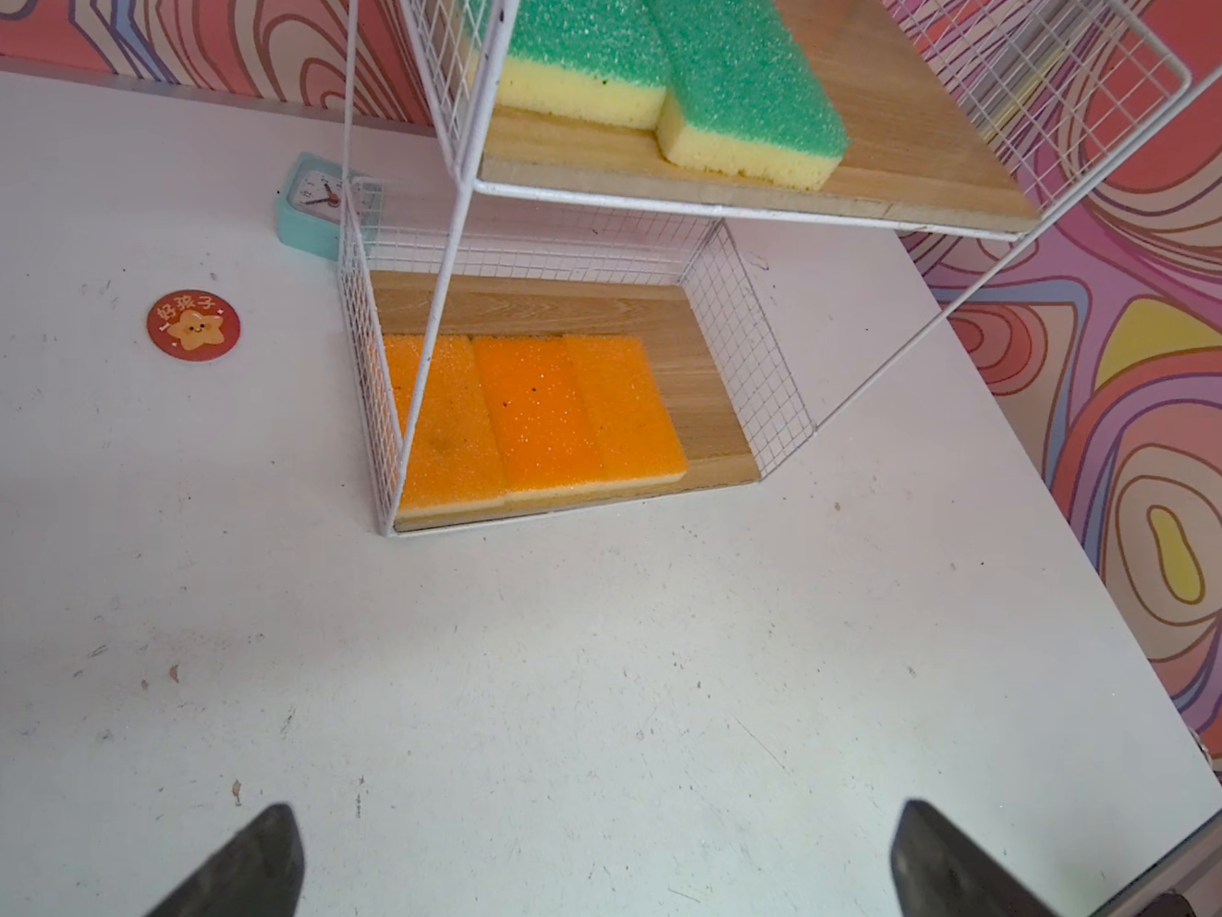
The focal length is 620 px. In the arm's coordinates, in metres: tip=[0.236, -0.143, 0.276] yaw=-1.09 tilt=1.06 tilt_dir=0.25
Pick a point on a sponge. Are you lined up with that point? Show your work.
Sponge: pixel (748, 119)
Going straight down, the gripper lands at: (382, 885)
Gap right in the picture ≈ 0.054 m
Gap up in the picture ≈ 0.203 m
Picture right, in the arm's axes = (cos(yaw), sin(yaw)) = (cos(-1.09), sin(-1.09)) = (0.462, -0.887)
Picture up, in the arm's axes = (-sin(yaw), cos(yaw)) = (0.887, 0.462)
Move = gap right * picture right + gap up * picture up = 0.054 * (0.462, -0.887) + 0.203 * (0.887, 0.462) = (0.205, 0.046) m
New position = tip + move = (0.236, -0.143) + (0.205, 0.046) = (0.441, -0.097) m
Length of the move = sqrt(0.205^2 + 0.046^2) = 0.210 m
Lined up (within 0.02 m)? 0.210 >= 0.02, so no
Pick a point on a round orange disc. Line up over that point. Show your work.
Round orange disc: pixel (193, 320)
Going straight down, the gripper lands at: (382, 885)
Gap right in the picture ≈ -0.164 m
Gap up in the picture ≈ 0.283 m
Picture right, in the arm's axes = (cos(yaw), sin(yaw)) = (cos(-1.09), sin(-1.09)) = (0.462, -0.887)
Picture up, in the arm's axes = (-sin(yaw), cos(yaw)) = (0.887, 0.462)
Move = gap right * picture right + gap up * picture up = -0.164 * (0.462, -0.887) + 0.283 * (0.887, 0.462) = (0.175, 0.276) m
New position = tip + move = (0.236, -0.143) + (0.175, 0.276) = (0.411, 0.133) m
Length of the move = sqrt(0.175^2 + 0.276^2) = 0.327 m
Lined up before moving (within 0.02 m)? 0.327 >= 0.02, so no
